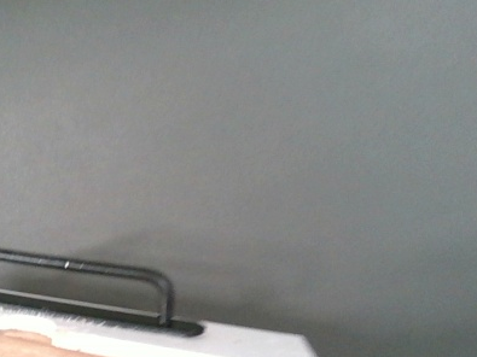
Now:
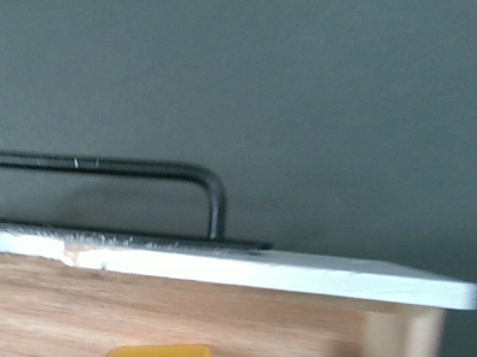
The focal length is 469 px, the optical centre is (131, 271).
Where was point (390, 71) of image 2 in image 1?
[332, 167]
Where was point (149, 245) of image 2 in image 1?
[115, 328]
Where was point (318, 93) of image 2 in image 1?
[274, 182]
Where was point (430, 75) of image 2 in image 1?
[364, 172]
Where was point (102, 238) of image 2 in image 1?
[83, 321]
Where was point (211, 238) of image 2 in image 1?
[161, 323]
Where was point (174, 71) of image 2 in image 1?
[158, 159]
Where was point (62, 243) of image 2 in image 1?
[54, 323]
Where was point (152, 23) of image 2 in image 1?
[141, 120]
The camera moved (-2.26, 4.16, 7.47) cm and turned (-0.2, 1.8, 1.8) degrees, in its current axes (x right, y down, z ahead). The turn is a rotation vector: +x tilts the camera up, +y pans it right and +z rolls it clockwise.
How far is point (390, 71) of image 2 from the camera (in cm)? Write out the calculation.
Match in image 1: (332, 167)
Lens distortion: small
Without the rotation = (332, 167) rotated by (0.2, -1.8, -1.8) degrees = (312, 161)
Shift in y = 161 - 71 = 90 px
Pixels from centre = 161 - 271 = -110 px
Depth = (focal length * move down - pixels from centre * move ahead) / shift = (469 * 4.16 - (-110) * 7.47) / 90 = (1951.04 - (-821.7)) / 90 = 2772.74 / 90 = 30.8 cm
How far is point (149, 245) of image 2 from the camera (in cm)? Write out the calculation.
Match in image 1: (115, 328)
Lens distortion: small
Without the rotation = (115, 328) rotated by (0.2, -1.8, -1.8) degrees = (102, 327)
Shift in y = 327 - 245 = 82 px
Pixels from centre = 327 - 271 = 56 px
Depth = (focal length * move down - pixels from centre * move ahead) / shift = (469 * 4.16 - 56 * 7.47) / 82 = (1951.04 - 418.32) / 82 = 1532.72 / 82 = 18.7 cm
